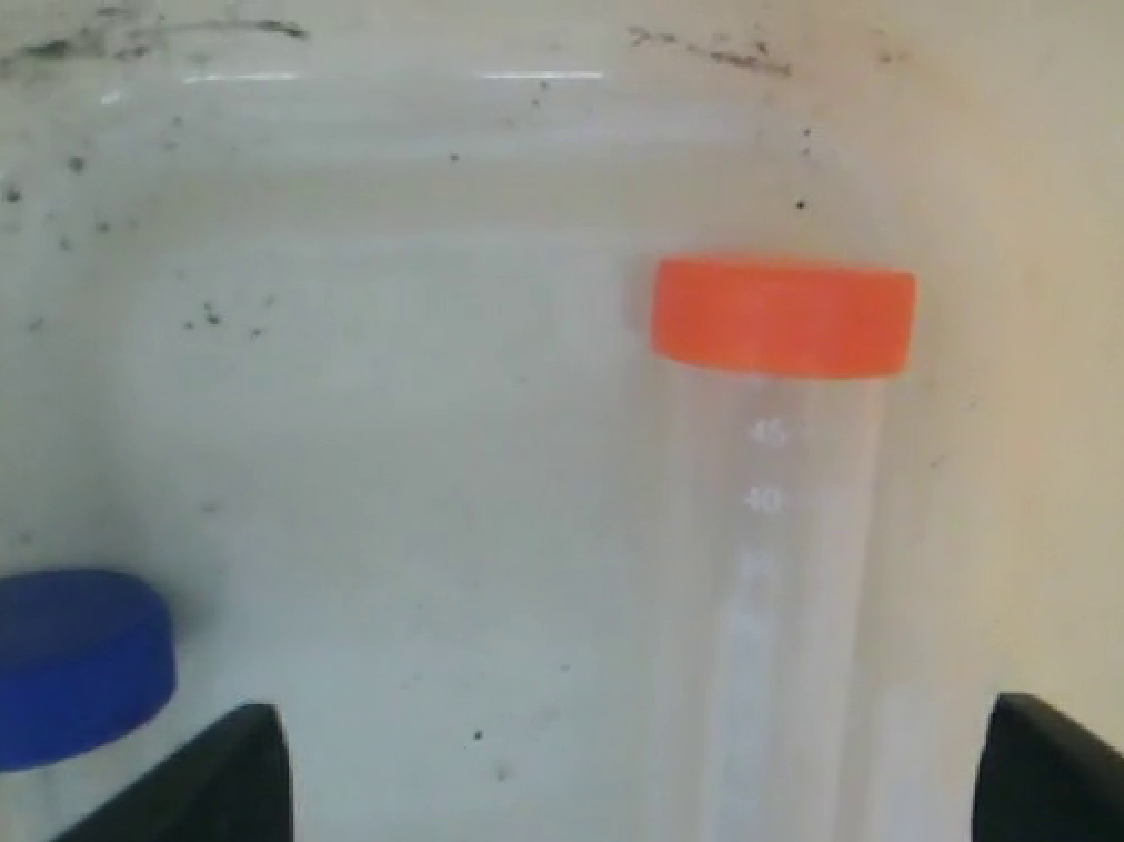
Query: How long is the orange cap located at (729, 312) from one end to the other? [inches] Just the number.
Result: 1.4
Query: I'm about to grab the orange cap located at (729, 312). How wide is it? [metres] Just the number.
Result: 0.015
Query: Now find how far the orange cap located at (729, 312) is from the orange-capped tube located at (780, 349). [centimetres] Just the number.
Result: 0.9
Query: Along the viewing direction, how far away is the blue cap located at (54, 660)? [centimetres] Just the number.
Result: 13.5
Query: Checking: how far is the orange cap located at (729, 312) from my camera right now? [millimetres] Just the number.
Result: 146
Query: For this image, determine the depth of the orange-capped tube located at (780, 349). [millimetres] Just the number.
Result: 147
